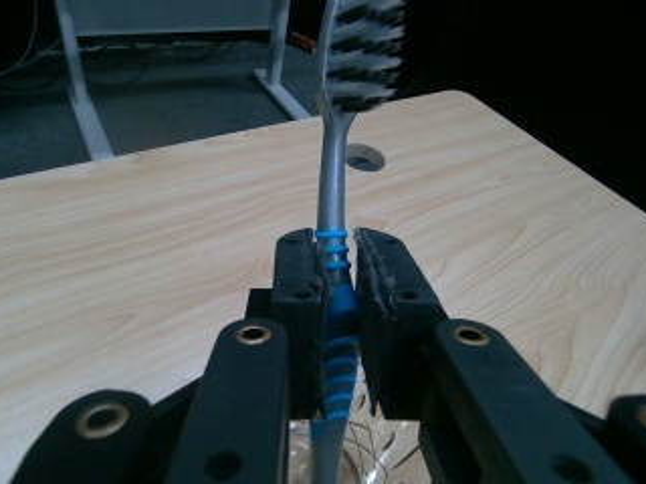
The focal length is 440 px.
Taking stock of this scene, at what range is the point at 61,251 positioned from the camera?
31.1cm

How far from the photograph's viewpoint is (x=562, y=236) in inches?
17.52

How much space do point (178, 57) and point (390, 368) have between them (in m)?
2.142

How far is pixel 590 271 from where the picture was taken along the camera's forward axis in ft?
1.372

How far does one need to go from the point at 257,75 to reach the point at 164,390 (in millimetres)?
1859

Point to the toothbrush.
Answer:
[334, 202]

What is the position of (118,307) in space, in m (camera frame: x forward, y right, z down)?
(0.290, -0.140, 0.045)

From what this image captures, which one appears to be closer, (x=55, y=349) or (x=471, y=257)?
(x=55, y=349)

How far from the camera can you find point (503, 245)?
1.374 ft

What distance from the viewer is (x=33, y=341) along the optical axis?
260mm

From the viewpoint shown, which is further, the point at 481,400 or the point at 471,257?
the point at 471,257

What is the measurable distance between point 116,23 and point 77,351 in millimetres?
1553

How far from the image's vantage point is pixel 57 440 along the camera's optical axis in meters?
0.049

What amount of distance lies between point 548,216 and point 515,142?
140 millimetres

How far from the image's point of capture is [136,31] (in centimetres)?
151.8

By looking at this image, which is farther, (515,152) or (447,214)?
(515,152)

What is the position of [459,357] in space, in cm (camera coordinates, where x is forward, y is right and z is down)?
(6.5, 2.0, 1.7)

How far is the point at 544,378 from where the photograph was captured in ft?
1.065
